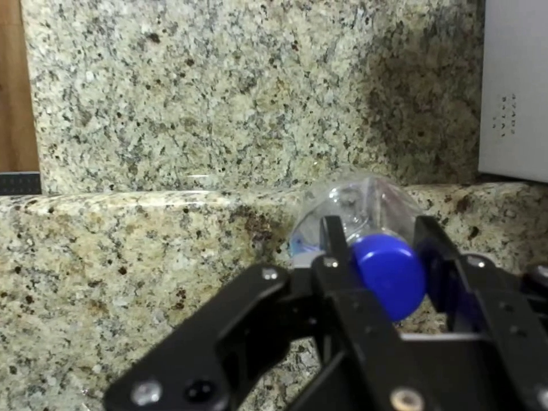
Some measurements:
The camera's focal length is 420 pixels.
Q1. Report the depth value at the point at 522,129. Round it.
A1. Somewhere near 33 cm.

Q2. Tell me if the point at 133,139 is nearer to the camera than 24 cm.
A2. no

Q3. Depth reading at the point at 529,381? Round it.
A3. Depth: 7 cm.

